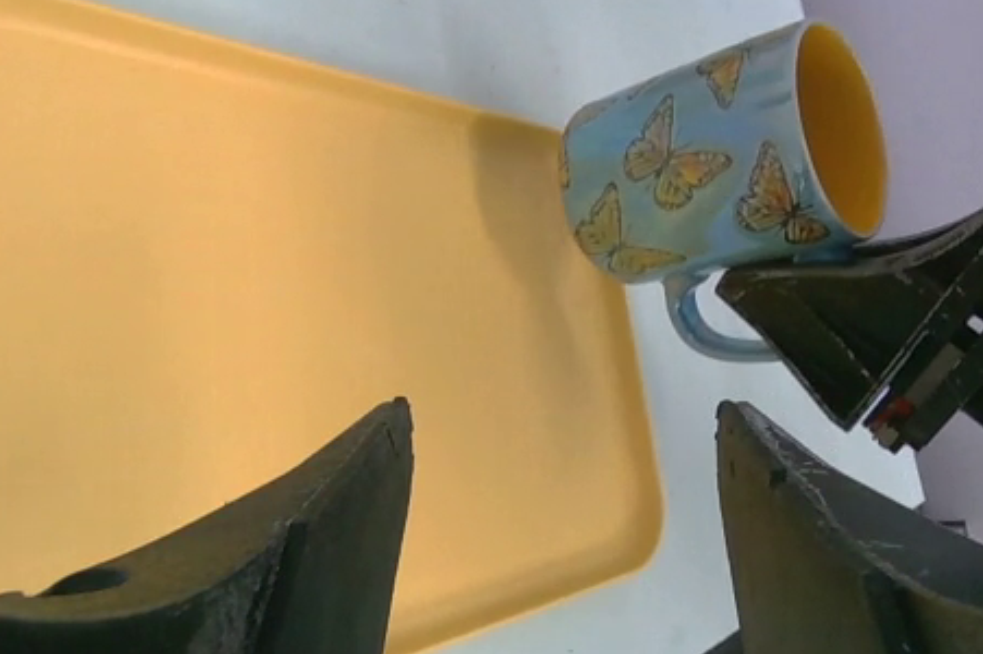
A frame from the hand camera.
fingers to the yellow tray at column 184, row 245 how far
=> 18.3 centimetres
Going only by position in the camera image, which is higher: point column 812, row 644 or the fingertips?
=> the fingertips
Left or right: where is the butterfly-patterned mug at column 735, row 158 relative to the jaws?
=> right
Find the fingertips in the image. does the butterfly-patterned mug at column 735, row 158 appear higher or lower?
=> higher
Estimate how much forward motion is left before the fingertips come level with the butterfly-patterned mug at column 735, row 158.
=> 15.6 centimetres
